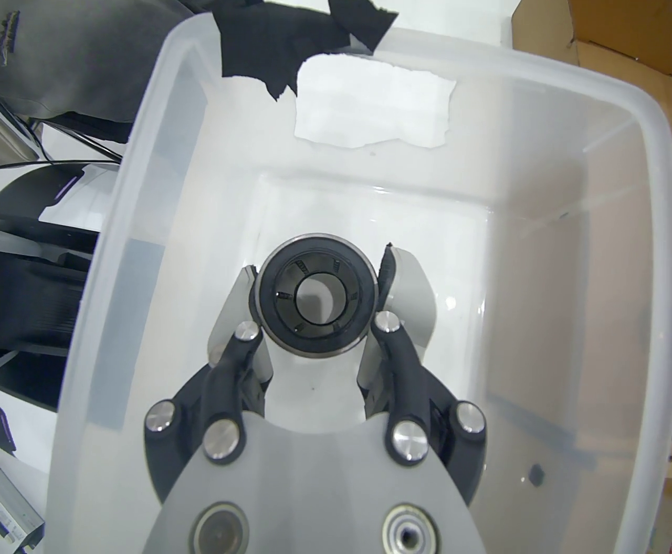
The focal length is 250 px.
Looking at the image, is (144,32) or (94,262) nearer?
(94,262)

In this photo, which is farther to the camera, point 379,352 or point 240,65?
point 240,65

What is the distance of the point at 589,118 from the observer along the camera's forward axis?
9.4 centimetres

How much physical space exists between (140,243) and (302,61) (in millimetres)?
95

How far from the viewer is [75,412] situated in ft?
0.236

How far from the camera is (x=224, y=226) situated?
179mm

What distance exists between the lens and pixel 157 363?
166 mm

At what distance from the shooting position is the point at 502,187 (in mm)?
155

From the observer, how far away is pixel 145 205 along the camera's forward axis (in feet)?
0.287

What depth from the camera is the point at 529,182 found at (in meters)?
0.141

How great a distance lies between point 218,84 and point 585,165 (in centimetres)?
17.8

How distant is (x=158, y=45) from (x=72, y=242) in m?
0.432

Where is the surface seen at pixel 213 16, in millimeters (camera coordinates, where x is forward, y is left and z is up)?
(87, 42, 94)

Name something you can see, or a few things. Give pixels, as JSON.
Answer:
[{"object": "clear bin", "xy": [525, 68]}, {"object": "bearing", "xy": [273, 310]}]

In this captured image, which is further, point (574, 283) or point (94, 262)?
point (574, 283)

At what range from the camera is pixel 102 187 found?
0.435m

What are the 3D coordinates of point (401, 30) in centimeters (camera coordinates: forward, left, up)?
(8.4, -2.7, 8.5)

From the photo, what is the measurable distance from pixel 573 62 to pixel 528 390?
0.183m
